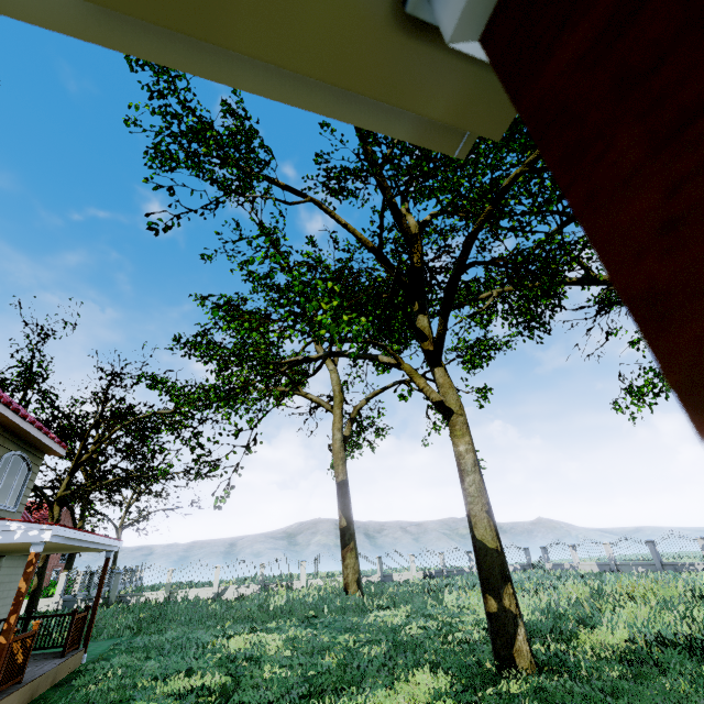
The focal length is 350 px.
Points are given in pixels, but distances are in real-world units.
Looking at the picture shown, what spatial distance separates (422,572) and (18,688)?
29.4 m

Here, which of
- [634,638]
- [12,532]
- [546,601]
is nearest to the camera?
[12,532]

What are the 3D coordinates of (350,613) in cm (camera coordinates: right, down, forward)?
(-8, 1194, 1609)

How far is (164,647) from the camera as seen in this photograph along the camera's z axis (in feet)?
38.6

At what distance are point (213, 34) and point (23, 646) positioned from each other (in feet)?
37.6

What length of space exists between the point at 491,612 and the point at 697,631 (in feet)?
17.8

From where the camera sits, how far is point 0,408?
367 inches

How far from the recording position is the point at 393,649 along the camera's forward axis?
9.48 meters

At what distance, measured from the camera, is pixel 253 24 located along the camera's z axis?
0.45 meters

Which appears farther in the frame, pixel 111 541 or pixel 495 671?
pixel 111 541

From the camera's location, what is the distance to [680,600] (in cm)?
1257

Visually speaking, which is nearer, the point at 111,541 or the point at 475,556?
the point at 475,556

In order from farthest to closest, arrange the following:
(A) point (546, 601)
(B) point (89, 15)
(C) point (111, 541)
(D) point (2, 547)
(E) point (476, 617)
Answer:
1. (A) point (546, 601)
2. (E) point (476, 617)
3. (C) point (111, 541)
4. (D) point (2, 547)
5. (B) point (89, 15)

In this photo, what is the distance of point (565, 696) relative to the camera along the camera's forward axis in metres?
5.84

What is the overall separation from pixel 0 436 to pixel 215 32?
14292 millimetres

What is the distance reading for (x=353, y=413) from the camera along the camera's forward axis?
26453 millimetres

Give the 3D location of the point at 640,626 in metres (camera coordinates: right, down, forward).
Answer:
(7.61, 7.24, 9.28)

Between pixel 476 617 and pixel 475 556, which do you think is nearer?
pixel 475 556

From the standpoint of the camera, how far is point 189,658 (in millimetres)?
10195

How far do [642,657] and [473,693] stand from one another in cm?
489

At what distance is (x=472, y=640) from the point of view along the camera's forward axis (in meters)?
9.86

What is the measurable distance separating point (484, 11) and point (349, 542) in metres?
24.6

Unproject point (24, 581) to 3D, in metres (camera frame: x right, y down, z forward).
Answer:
(-6.36, 4.46, 6.84)
